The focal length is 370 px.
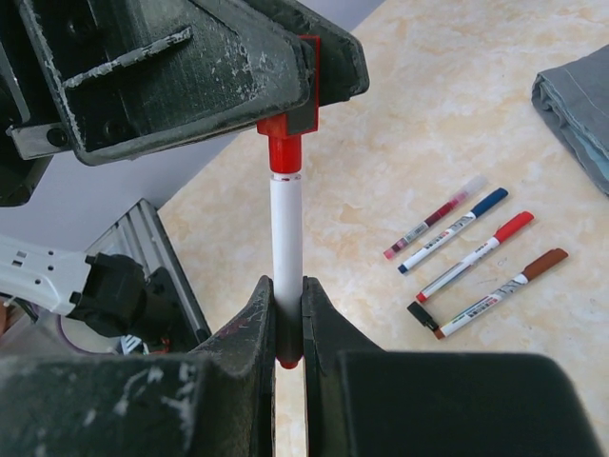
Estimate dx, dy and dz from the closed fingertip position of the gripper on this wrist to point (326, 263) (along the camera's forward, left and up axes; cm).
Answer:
(31.9, -3.2, -1.9)

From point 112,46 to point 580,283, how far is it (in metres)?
0.388

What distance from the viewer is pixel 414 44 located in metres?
0.596

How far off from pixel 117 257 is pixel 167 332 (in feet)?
0.428

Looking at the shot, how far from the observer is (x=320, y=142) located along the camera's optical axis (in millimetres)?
586

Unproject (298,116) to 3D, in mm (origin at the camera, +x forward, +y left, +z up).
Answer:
(90, 1, 28)

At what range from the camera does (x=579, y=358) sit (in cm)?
30.4

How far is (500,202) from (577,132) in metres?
0.104

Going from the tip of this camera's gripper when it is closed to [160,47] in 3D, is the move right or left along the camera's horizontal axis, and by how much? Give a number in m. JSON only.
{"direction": "left", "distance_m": 0.033}

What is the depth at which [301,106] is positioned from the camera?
0.291 ft

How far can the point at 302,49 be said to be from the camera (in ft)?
0.255

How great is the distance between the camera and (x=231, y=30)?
0.270 ft

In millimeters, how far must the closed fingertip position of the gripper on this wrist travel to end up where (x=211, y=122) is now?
75

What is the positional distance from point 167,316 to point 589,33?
2.132 feet

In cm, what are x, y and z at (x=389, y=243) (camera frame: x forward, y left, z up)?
(44.0, -10.0, -1.4)

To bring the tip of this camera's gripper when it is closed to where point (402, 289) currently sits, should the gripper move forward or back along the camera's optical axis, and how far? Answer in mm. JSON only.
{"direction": "forward", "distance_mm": 256}

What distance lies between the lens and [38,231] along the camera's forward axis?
27.02 inches

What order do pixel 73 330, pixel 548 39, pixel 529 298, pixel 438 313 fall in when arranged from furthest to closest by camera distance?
pixel 73 330
pixel 548 39
pixel 438 313
pixel 529 298

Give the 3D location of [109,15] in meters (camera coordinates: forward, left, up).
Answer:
(0.106, 0.056, 0.062)

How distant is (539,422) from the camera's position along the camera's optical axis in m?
0.031

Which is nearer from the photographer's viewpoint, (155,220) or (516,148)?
(516,148)

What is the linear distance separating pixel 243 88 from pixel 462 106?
0.478 metres

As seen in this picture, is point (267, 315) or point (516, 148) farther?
point (516, 148)

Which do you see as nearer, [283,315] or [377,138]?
[283,315]

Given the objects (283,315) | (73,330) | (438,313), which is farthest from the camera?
(73,330)

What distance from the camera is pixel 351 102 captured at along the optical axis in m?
0.597
